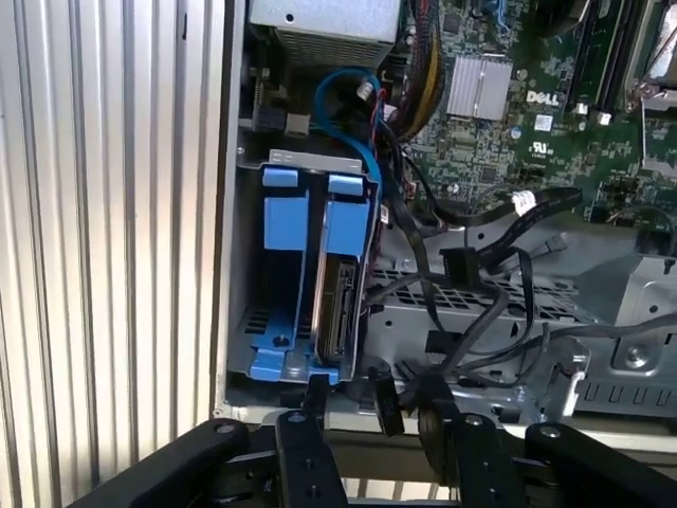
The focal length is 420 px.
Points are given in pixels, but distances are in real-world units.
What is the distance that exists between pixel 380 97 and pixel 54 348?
14.56 inches

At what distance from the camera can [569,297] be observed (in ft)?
1.120

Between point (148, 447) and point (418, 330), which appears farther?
point (148, 447)

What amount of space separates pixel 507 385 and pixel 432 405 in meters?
0.175

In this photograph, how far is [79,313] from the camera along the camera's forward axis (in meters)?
0.379

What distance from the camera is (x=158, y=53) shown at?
327 mm

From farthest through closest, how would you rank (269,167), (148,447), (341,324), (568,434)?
(148,447) > (341,324) > (269,167) > (568,434)

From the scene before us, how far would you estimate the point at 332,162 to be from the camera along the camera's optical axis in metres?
0.200

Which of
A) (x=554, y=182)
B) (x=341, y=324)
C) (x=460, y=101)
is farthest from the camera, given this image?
(x=554, y=182)

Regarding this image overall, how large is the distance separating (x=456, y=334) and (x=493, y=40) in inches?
8.64

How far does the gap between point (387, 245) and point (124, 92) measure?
0.248m

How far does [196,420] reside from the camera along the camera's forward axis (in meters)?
0.417

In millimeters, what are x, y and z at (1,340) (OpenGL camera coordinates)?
(-312, -75, -382)

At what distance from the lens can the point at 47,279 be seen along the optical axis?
368mm

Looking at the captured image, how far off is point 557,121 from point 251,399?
0.306 m

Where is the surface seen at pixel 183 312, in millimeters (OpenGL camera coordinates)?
(-144, -50, -386)

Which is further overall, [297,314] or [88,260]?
[88,260]

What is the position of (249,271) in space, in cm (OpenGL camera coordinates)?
(-5.9, -0.8, -27.3)

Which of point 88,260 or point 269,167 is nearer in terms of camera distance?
point 269,167

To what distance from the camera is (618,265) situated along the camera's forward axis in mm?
294

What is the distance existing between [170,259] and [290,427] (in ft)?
0.991

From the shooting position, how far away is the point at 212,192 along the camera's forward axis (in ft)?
1.172

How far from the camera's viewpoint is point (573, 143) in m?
0.333
